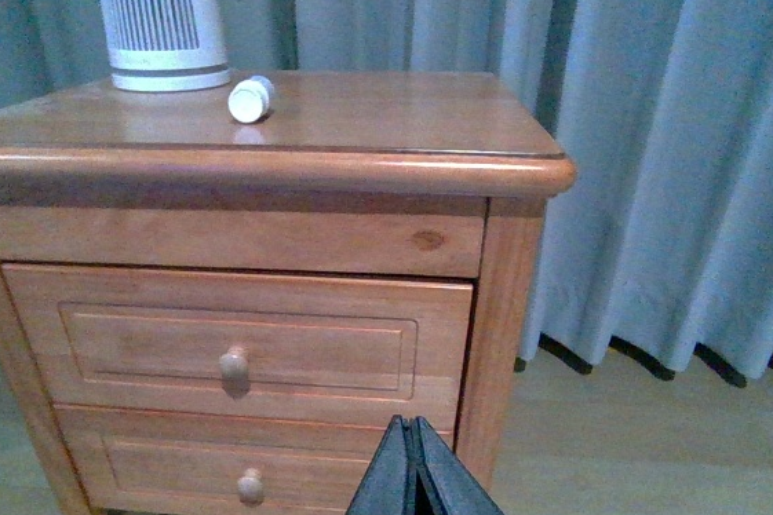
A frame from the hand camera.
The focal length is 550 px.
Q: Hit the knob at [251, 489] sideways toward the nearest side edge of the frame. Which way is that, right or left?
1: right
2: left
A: 2
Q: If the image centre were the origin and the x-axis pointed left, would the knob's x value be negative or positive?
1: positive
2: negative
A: 1
